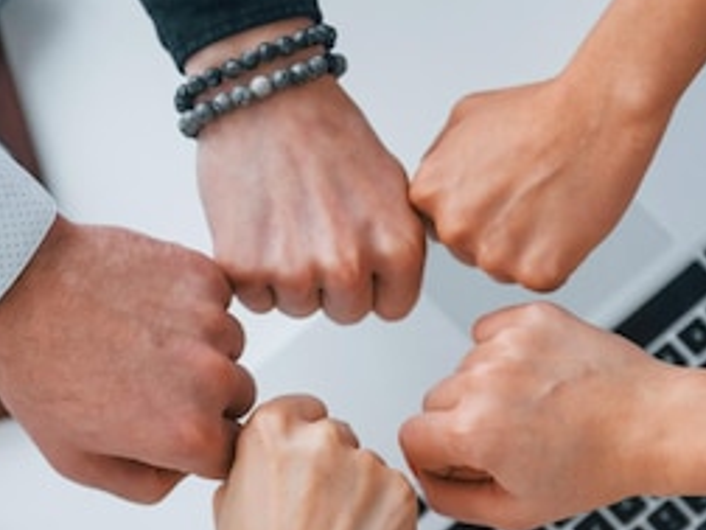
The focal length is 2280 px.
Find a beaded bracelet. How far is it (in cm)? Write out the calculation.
Position in the image: (253, 63)
Edge pixels: (175, 96), (331, 29)
Apparent size = sqrt((331 - 175)^2 + (96 - 29)^2) = 170 px
True size ≈ 7.8 cm
Depth = focal length * true size / apparent size = 2280 * 7.8 / 170 = 104.6 cm
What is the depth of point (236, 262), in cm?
104.0
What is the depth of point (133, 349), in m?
1.003
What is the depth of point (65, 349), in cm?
100.1
